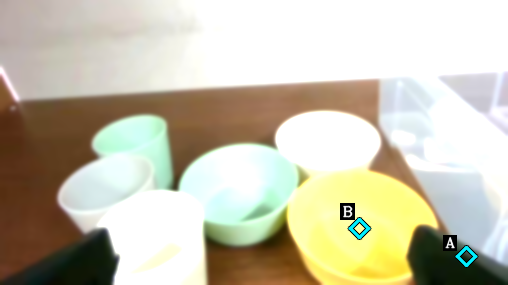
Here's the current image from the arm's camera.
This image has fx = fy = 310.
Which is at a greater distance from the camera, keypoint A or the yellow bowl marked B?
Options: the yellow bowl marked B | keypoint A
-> the yellow bowl marked B
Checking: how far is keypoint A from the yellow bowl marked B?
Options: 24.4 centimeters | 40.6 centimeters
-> 24.4 centimeters
